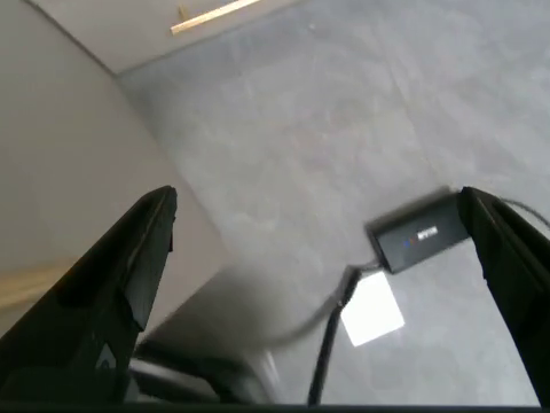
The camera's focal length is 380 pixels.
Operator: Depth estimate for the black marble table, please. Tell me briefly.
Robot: I don't see a black marble table.
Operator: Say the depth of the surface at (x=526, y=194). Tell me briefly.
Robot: The distance between the lens and the surface at (x=526, y=194) is 30.7 inches.
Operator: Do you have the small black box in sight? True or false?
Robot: True.
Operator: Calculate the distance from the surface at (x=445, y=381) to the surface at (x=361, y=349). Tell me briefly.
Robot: The distance separating the surface at (x=445, y=381) and the surface at (x=361, y=349) is roughly 7.6 inches.
